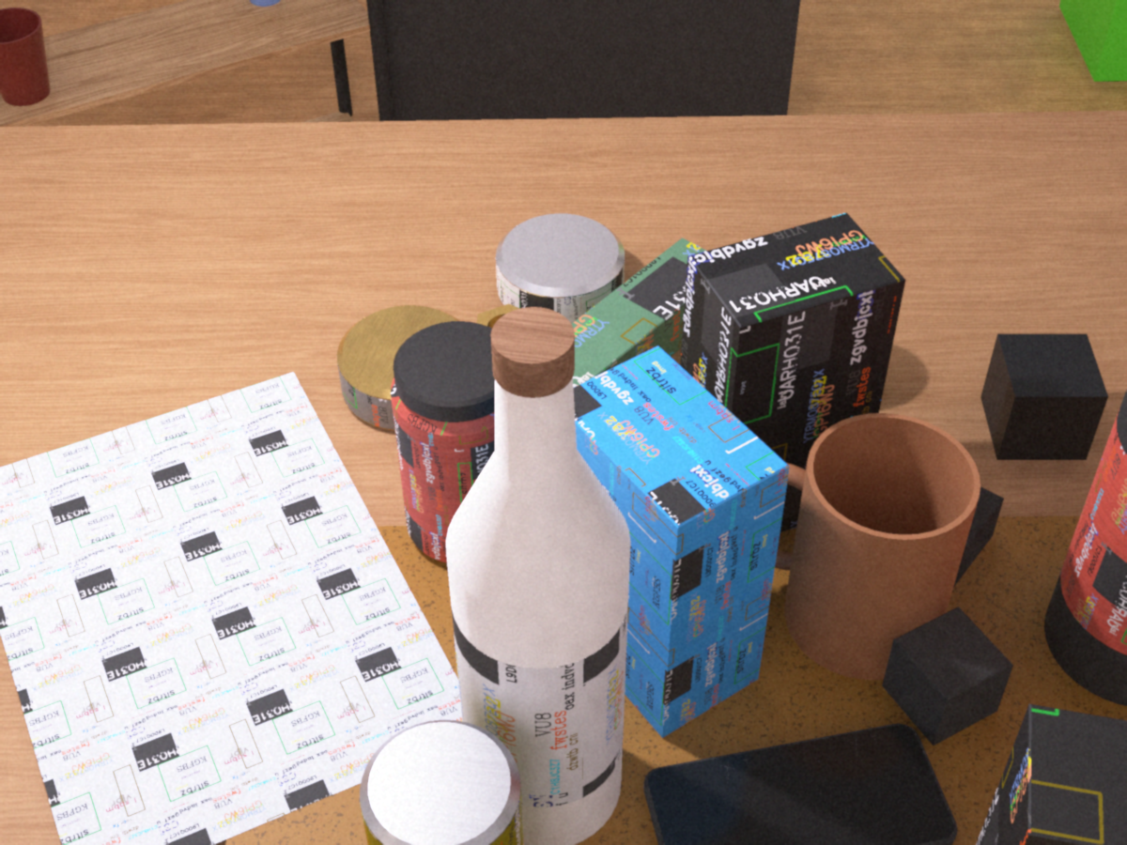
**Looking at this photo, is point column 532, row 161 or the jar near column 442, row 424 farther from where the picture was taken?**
point column 532, row 161

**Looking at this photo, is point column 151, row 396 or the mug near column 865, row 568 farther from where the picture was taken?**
point column 151, row 396

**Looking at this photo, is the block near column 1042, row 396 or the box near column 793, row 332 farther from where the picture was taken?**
block

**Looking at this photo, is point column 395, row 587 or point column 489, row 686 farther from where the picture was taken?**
point column 395, row 587

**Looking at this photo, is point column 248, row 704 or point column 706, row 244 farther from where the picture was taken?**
point column 706, row 244

